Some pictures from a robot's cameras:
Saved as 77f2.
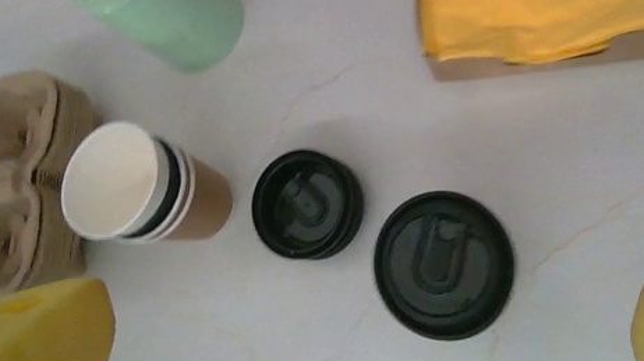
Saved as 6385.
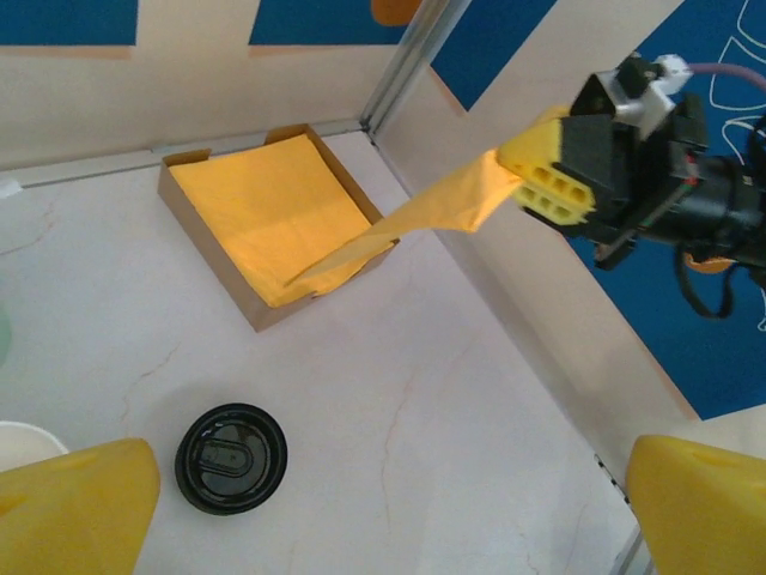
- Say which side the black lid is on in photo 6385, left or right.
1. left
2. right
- 1
